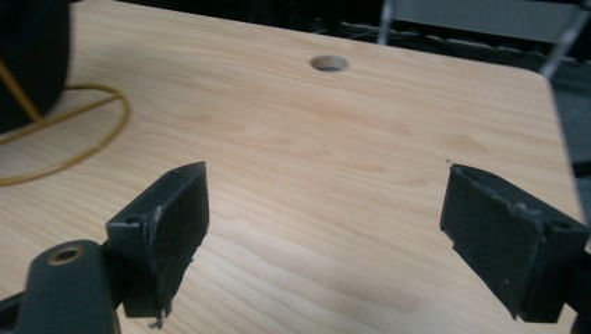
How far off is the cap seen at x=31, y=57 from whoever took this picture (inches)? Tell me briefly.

Close to 11.0 inches.

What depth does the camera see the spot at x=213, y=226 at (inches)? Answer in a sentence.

The depth is 8.4 inches.

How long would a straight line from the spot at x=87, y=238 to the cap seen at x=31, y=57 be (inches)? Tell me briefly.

Around 7.7 inches.

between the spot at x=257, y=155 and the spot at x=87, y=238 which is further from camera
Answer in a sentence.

The spot at x=257, y=155 sits farther back.

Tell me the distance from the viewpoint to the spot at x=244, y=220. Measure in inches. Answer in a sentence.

It's roughly 8.5 inches from the lens.

